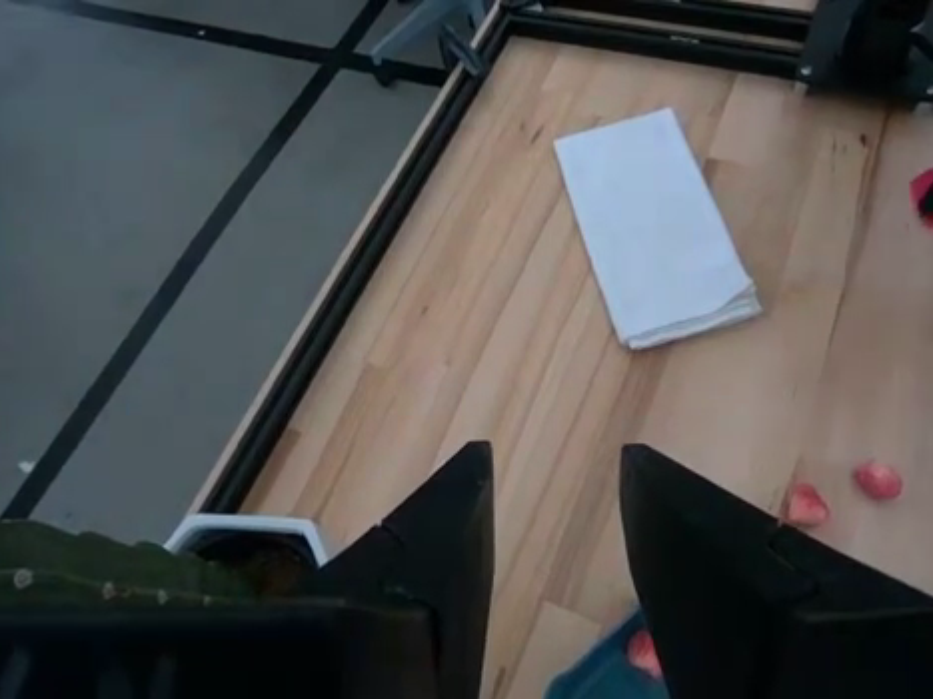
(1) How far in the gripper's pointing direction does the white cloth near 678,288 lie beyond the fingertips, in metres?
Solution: 0.42m forward.
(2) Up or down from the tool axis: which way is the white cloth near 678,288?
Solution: It's down in the gripper's frame.
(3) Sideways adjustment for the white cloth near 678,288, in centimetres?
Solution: My estimate is 14cm to the right.
